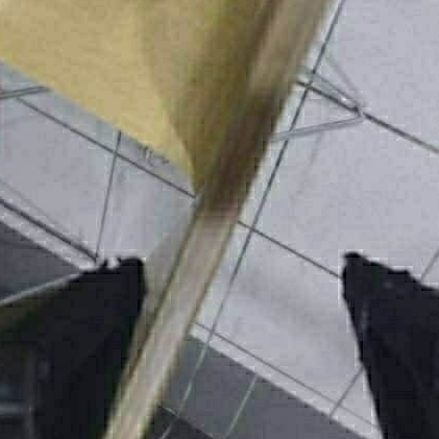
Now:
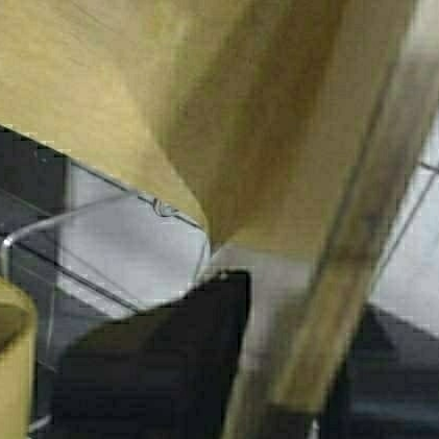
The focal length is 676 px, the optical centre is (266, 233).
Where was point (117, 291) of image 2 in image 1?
[41, 216]
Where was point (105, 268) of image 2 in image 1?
[29, 193]
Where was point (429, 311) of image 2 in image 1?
[317, 234]
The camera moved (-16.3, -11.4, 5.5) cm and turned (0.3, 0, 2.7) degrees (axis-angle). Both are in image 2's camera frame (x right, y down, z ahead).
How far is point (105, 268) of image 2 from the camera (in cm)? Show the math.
Same point in image 1: (29, 193)
Lens distortion: small
Without the rotation = (29, 193) rotated by (-0.3, 0, -2.7) degrees = (28, 208)
Disparity in x = 28 − 105 = -77 px
Pixels from centre = 28 − 266 = -238 px
Depth = (focal length × move right − pixels from centre × move ahead) ÷ disparity = (676 × (-16.3) − (-238) × 5.5) ÷ (-77) = (-11018.8 − (-1309)) ÷ (-77) = -9709.8 ÷ (-77) = 126.1 cm
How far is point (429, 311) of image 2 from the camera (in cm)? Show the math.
Same point in image 1: (317, 234)
Lens distortion: small
Without the rotation = (317, 234) rotated by (-0.3, 0, -2.7) degrees = (317, 235)
Disparity in x = 317 − 429 = -112 px
Pixels from centre = 317 − 266 = 51 px
Depth = (focal length × move right − pixels from centre × move ahead) ÷ disparity = (676 × (-16.3) − 51 × 5.5) ÷ (-112) = (-11018.8 − 280.5) ÷ (-112) = -11299.3 ÷ (-112) = 100.9 cm
